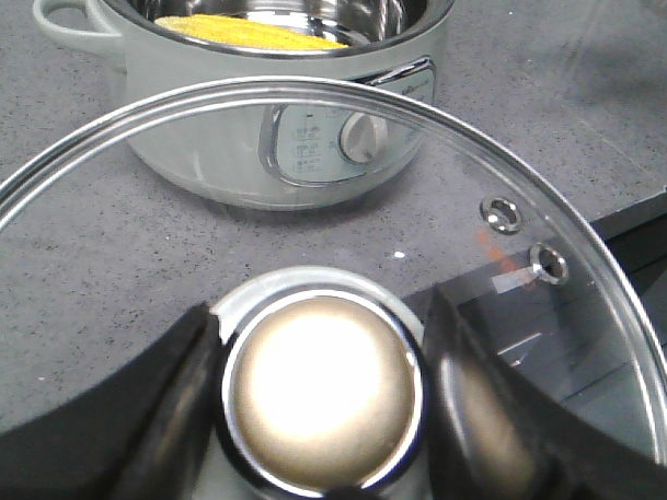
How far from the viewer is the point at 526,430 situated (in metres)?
0.078

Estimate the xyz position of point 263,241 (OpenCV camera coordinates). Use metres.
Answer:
(-0.049, -0.006, 0.372)

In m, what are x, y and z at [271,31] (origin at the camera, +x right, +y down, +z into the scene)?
(-0.044, -0.154, 0.373)

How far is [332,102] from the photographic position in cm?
19.9

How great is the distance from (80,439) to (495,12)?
2.189 ft

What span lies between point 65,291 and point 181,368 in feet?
0.910

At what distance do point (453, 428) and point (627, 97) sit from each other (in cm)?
53.3

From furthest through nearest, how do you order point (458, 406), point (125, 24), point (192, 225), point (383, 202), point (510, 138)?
point (510, 138), point (383, 202), point (192, 225), point (125, 24), point (458, 406)

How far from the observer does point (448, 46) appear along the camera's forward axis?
1.850 ft

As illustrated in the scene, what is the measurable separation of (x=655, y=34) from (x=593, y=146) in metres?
0.260

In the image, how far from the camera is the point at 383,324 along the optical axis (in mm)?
111

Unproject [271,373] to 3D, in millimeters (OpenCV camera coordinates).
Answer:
(-12, 24, 105)

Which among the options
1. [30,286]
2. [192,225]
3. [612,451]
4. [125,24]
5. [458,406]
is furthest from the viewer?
[192,225]

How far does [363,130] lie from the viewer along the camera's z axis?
31.1 cm

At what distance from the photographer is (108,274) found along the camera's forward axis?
1.129 feet

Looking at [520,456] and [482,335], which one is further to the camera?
[482,335]

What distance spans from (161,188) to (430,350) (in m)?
0.326

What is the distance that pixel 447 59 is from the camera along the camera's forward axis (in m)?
0.546

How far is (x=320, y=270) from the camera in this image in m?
0.121

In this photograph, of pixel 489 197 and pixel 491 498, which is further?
pixel 489 197

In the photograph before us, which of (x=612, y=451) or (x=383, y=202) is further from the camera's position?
(x=383, y=202)

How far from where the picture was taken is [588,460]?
70mm
